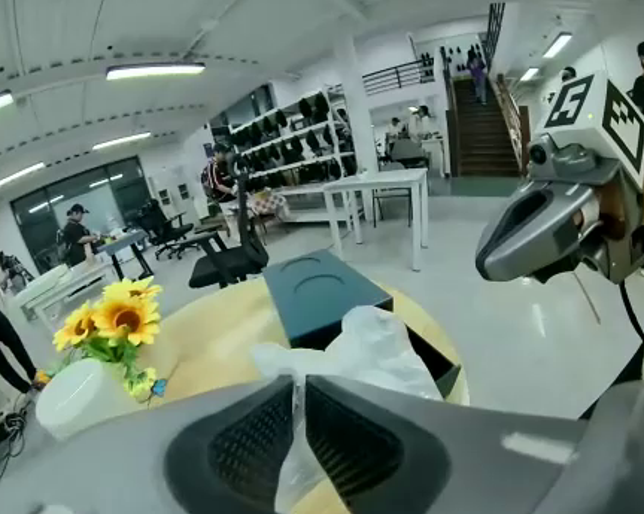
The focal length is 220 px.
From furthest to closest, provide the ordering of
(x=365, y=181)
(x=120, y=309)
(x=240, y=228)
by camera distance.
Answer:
(x=365, y=181) → (x=240, y=228) → (x=120, y=309)

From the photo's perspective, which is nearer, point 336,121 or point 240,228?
point 240,228

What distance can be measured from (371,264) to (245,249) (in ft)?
3.978

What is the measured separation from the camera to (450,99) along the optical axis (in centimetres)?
378.6

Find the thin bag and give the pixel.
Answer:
[358, 349]

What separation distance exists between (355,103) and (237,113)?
10.613ft

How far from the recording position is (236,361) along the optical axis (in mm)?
310

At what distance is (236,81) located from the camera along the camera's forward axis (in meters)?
3.356

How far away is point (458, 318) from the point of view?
4.252 feet

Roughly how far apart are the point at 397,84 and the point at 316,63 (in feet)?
5.434

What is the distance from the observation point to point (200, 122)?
4474 mm

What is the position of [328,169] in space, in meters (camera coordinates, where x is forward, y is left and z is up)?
(2.964, -0.105, 1.194)

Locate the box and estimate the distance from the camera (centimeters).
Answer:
(324,297), 32.7 centimeters

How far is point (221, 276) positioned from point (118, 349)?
125.4 centimetres

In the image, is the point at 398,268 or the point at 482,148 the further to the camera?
the point at 482,148

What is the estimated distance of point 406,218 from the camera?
309.3 cm

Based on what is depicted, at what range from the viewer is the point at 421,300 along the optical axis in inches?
60.05

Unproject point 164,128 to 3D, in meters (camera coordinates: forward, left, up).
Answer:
(4.032, 3.504, 3.013)

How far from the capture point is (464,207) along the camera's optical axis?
299.2 cm
